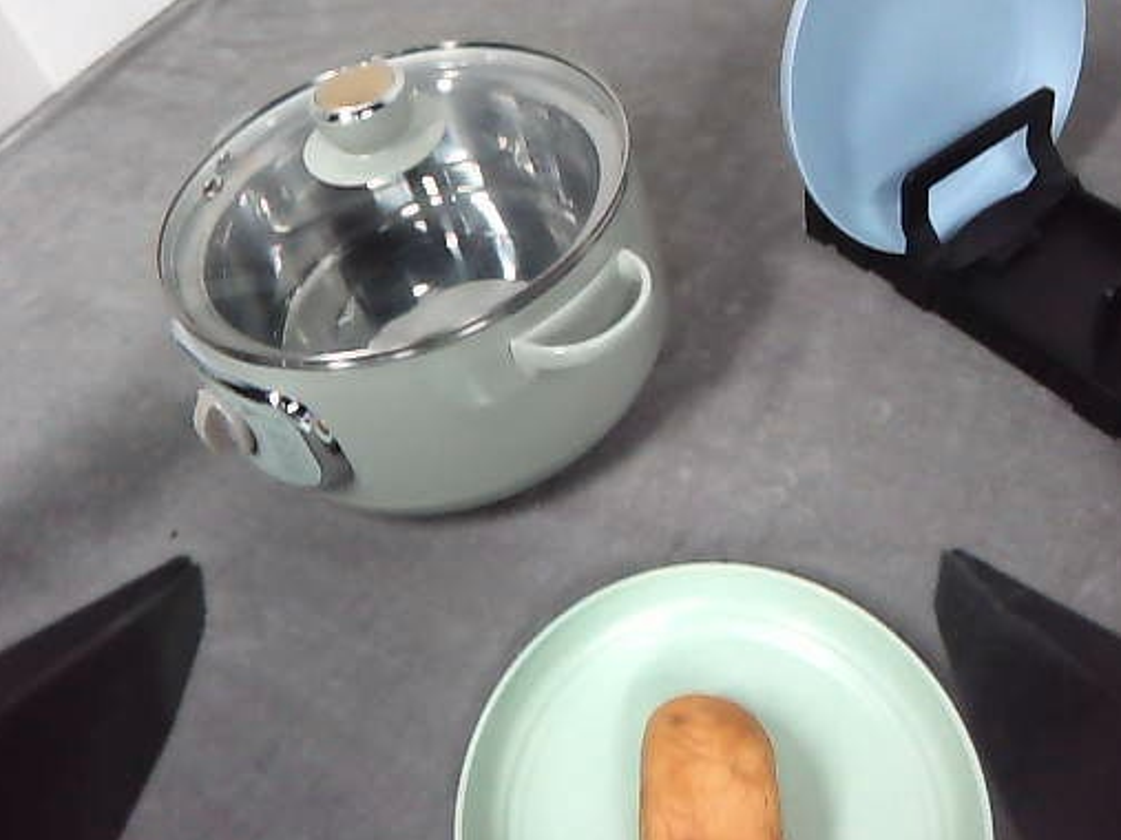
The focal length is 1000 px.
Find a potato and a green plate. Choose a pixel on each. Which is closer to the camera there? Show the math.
Potato: pixel (710, 807), depth: about 34.9 cm
Green plate: pixel (876, 763), depth: about 39.1 cm
Comparison: 34.9 < 39.1
Closer: potato
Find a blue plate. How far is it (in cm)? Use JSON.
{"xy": [940, 7], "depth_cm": 53.4}
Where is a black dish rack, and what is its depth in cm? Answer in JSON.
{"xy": [1113, 310], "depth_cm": 44.9}
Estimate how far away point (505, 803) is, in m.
0.405
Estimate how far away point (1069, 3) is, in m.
0.541
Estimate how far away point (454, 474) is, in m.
0.466
